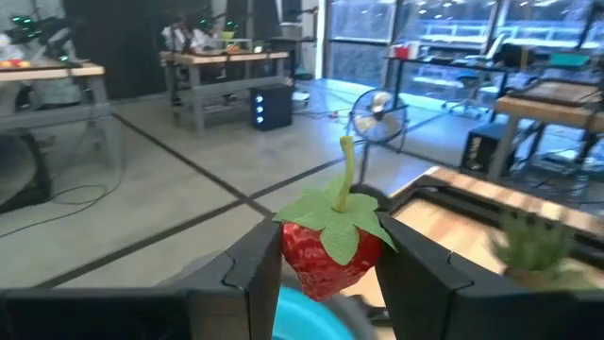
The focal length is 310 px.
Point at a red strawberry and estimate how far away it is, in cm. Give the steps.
Pixel: (326, 277)
Opposite edges: (286, 260), (370, 267)
Apparent span = √((370 - 286)² + (267 - 260)²) = 84 px
Actual span ≈ 2.5 cm
Depth = focal length × actual span / apparent span = 310 × 2.5 / 84 = 9.2 cm
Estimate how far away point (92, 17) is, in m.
3.60
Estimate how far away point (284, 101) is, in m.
3.61
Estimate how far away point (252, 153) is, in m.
2.99
